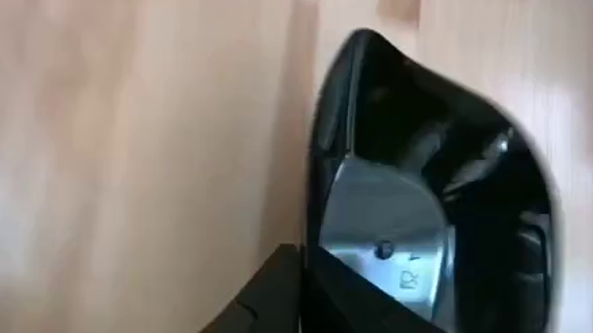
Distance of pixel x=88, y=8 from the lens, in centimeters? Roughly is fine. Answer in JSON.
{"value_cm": 12}

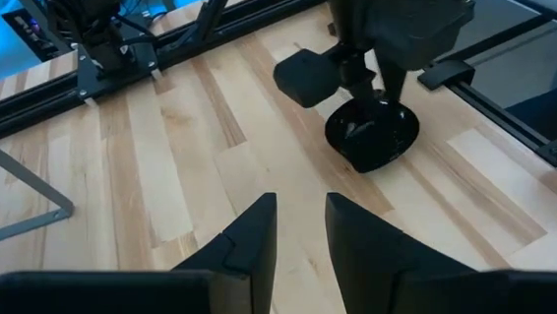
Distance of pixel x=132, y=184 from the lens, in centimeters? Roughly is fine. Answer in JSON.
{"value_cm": 36}

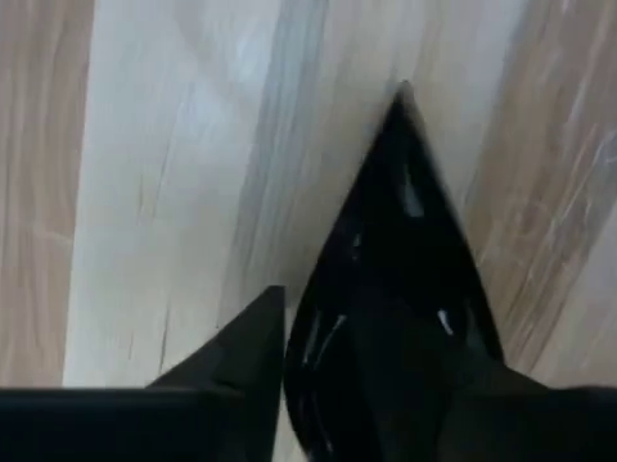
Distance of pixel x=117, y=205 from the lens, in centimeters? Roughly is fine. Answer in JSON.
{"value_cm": 11}

